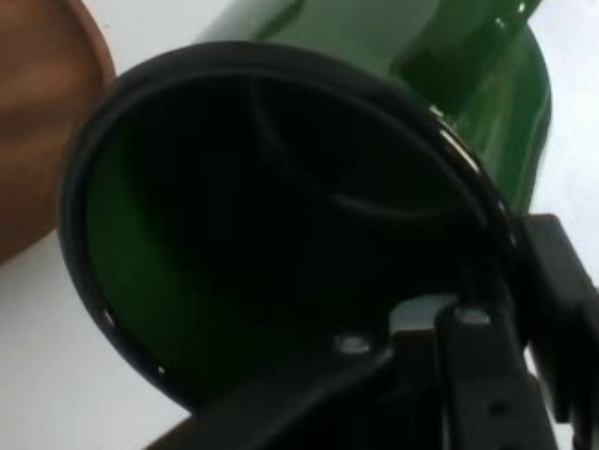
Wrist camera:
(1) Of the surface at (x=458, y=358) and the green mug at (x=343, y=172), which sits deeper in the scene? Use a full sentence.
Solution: From the camera's viewpoint, the farther of the surface at (x=458, y=358) and the green mug at (x=343, y=172) is the green mug at (x=343, y=172).
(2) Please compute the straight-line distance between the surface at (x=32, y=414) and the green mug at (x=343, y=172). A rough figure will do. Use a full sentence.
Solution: The estimated distance from the green mug at (x=343, y=172) to the surface at (x=32, y=414) is 14 centimetres.
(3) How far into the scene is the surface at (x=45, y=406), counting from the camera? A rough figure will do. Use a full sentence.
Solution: The surface at (x=45, y=406) appears at a camera distance of 35 centimetres.
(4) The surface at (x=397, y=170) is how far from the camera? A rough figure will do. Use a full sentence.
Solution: In camera coordinates, the surface at (x=397, y=170) has a depth of 25 centimetres.
